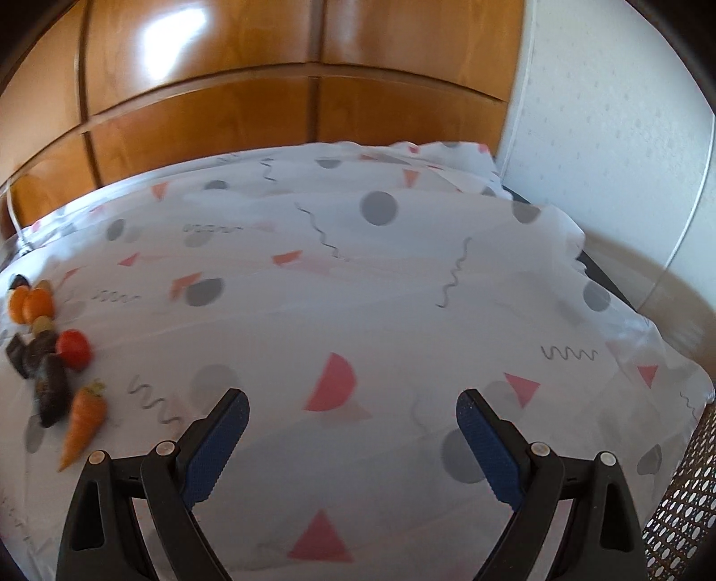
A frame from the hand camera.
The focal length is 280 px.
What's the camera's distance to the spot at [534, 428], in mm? Around 126 mm.
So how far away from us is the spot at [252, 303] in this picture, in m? That's 0.18 m.
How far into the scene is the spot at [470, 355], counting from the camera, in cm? Maybe 16 cm.
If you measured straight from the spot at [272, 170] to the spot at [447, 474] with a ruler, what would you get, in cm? Just about 32 cm.
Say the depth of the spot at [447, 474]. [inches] It's 4 in away.
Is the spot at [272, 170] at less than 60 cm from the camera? Yes.
